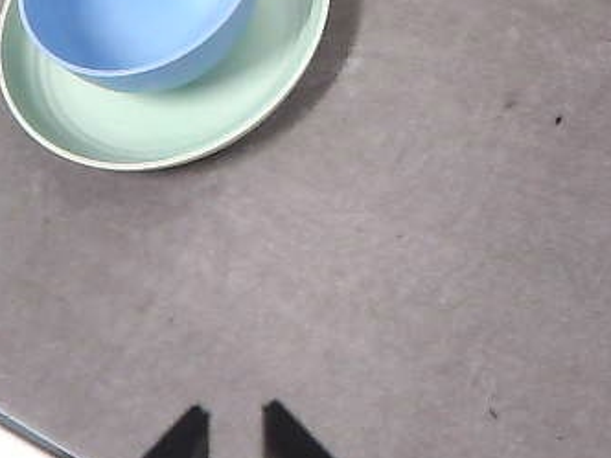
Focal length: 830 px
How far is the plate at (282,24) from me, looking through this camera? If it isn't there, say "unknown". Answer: 0.458 meters
